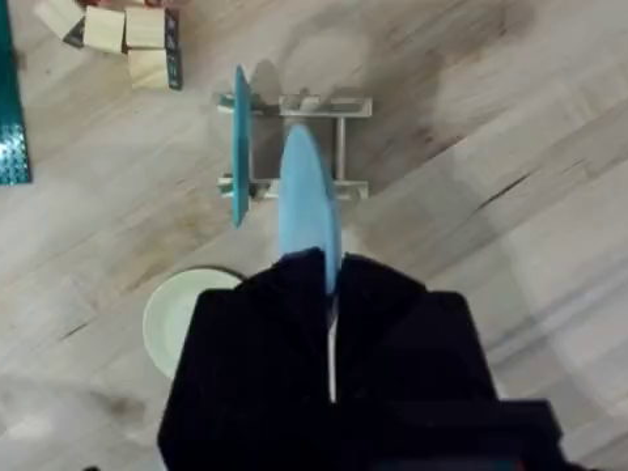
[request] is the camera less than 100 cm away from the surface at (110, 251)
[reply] yes
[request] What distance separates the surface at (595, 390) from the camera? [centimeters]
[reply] Roughly 44.0 cm from the viewpoint.
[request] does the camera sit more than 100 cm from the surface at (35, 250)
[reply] no
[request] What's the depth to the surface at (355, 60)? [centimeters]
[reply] Around 39.5 cm.
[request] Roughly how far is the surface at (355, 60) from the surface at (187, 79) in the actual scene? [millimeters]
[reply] Looks like 141 mm.
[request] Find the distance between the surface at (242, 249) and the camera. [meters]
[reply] That's 0.429 m.
